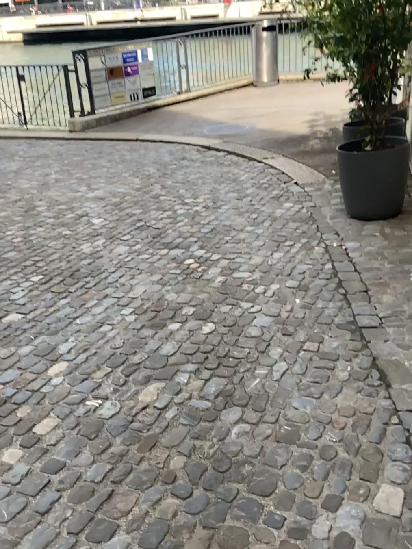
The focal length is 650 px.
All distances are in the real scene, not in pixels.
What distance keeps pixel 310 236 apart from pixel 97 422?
2.67 metres

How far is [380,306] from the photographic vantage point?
12.0ft

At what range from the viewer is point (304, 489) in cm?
224

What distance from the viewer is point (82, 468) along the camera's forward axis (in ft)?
7.87

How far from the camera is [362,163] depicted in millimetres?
4887

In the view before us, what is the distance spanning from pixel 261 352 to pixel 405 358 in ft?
2.22

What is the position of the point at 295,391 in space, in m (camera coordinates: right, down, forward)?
(0.40, 0.52, 2.85)

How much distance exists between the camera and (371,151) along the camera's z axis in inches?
193

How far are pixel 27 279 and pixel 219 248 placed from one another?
54.0 inches

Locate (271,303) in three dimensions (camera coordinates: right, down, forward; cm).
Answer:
(38, 17, 377)

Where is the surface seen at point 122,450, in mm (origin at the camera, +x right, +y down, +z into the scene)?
(-329, 686, 2498)

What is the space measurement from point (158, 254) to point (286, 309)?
51.4 inches

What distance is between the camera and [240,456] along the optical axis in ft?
7.99

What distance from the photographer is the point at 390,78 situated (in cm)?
471

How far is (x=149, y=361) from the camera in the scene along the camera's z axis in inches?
125

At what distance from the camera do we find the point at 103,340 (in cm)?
342
